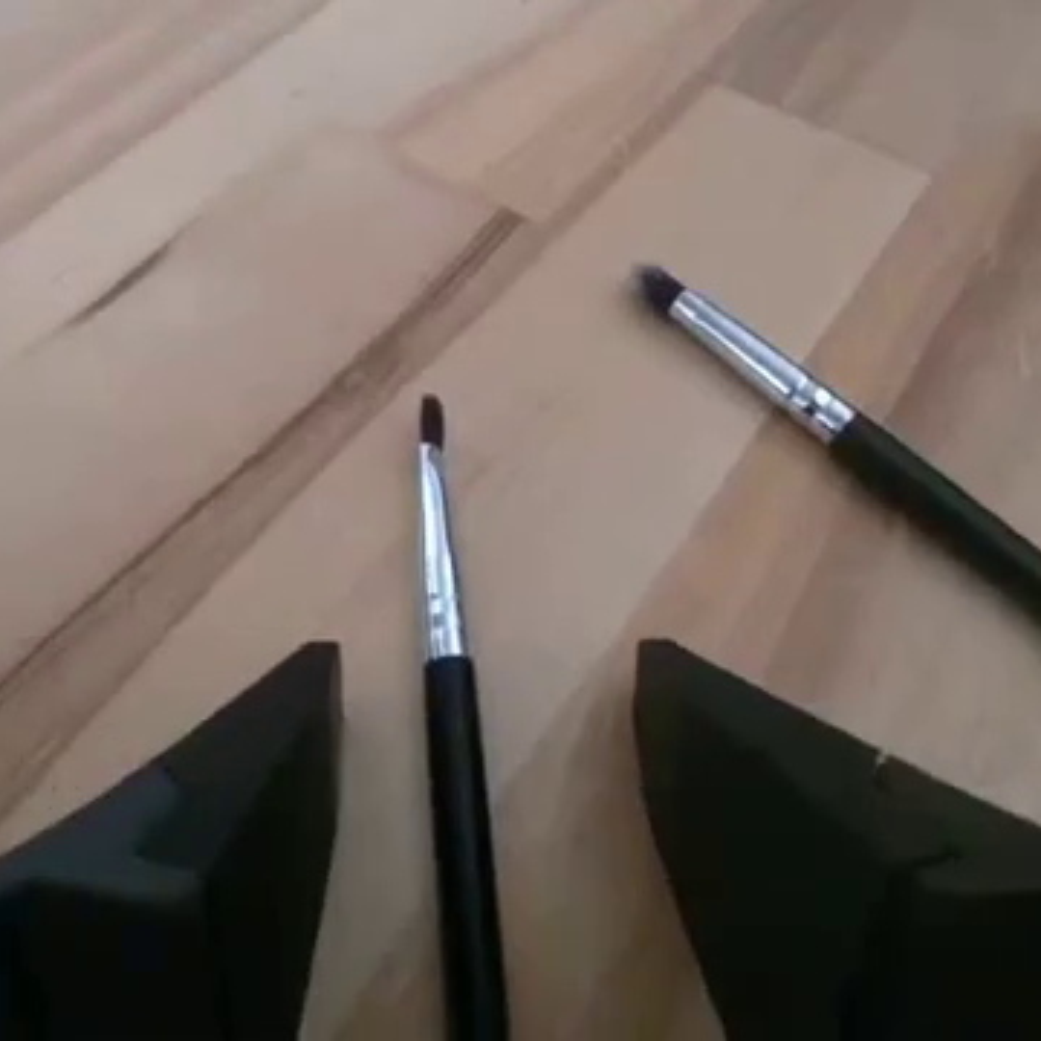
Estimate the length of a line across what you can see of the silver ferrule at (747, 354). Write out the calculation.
Real span ≈ 3.0 cm
Edges: (678, 300), (840, 426)
Span in pixels = √((840 - 678)² + (426 - 300)²) = 205 px
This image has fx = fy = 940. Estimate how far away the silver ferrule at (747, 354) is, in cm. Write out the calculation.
Depth = focal length · real span / span in pixels = 940 · 3.0 / 205 = 13.8 cm
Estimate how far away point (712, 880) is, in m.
0.085
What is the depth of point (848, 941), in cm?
6.4
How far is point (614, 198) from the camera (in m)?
0.155
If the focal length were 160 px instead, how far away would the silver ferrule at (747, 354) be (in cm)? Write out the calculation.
Depth = focal length · real span / span in pixels = 160 · 3.0 / 205 = 2.3 cm
